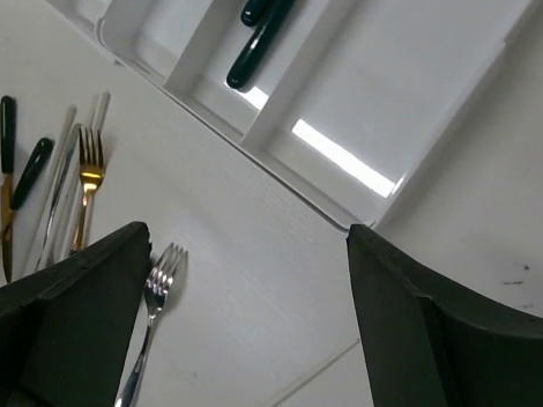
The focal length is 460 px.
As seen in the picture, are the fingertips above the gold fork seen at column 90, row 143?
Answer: no
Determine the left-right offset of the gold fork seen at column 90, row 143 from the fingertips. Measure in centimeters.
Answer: left by 15.3
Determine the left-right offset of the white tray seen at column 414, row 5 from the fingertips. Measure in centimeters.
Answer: right by 10.1
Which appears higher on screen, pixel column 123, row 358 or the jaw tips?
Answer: the jaw tips
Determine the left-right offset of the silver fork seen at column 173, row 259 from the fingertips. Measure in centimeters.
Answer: left by 6.8
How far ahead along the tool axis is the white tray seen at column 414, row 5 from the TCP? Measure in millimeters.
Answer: 191
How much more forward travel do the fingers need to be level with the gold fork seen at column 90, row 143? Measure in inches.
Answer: 8.0
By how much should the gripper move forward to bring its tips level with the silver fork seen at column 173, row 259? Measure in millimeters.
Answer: 103
